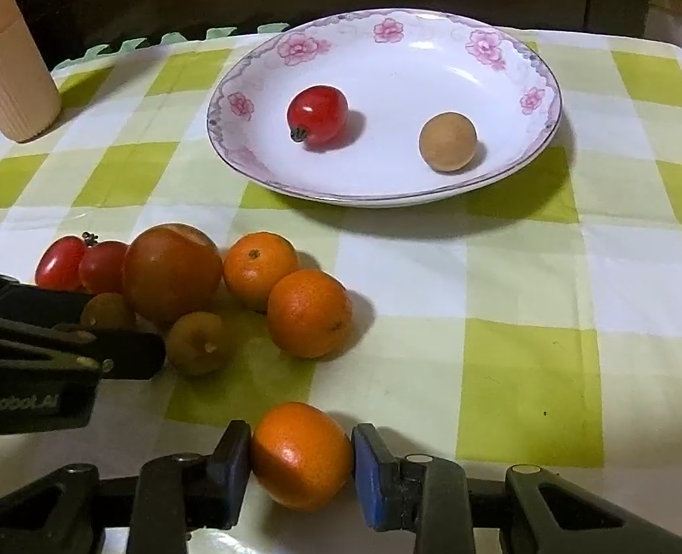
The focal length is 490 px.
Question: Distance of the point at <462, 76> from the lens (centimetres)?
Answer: 27.6cm

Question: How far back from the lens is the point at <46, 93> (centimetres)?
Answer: 31.3cm

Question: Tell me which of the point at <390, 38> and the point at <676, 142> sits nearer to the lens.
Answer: the point at <676, 142>

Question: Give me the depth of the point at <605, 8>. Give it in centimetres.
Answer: 28.5cm

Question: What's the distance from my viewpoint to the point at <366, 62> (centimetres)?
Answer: 29.5cm

